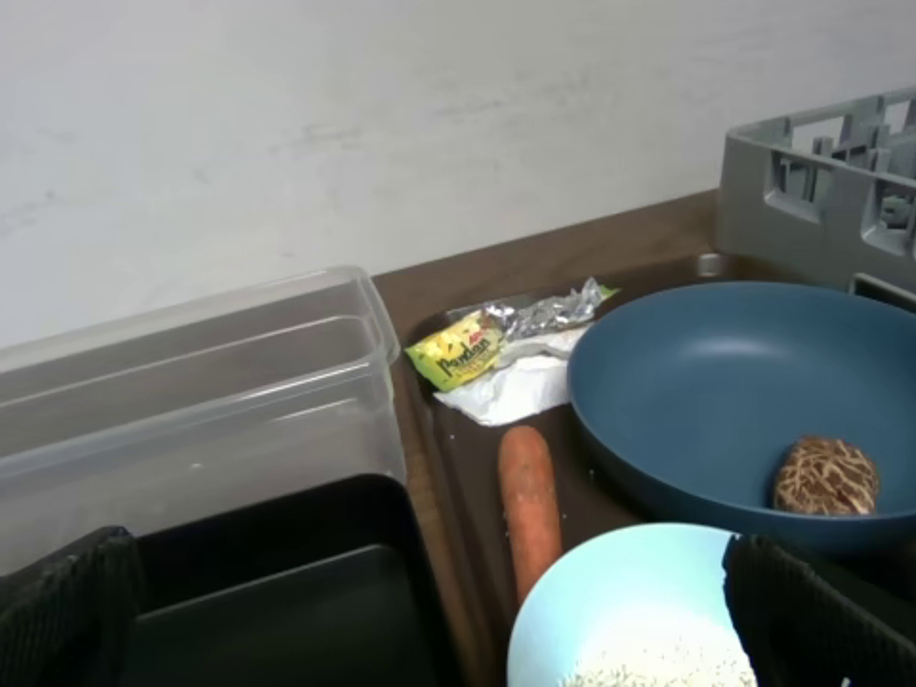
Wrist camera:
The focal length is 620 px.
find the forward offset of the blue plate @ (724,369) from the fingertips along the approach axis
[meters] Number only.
0.270
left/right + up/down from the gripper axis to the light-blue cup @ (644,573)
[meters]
right: 0.083, then down: 0.118
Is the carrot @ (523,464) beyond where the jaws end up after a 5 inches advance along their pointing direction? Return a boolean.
true
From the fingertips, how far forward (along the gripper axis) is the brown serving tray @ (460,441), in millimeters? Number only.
242
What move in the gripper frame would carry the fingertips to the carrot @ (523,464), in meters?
right: 0.044, then down: 0.122, then forward: 0.186
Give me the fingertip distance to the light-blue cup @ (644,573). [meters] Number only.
0.181
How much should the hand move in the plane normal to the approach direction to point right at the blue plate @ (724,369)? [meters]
right: 0.179, then down: 0.112
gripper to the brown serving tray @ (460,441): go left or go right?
right
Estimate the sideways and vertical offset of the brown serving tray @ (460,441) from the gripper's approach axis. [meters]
right: 0.014, then down: 0.147
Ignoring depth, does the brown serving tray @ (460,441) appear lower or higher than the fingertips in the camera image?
higher
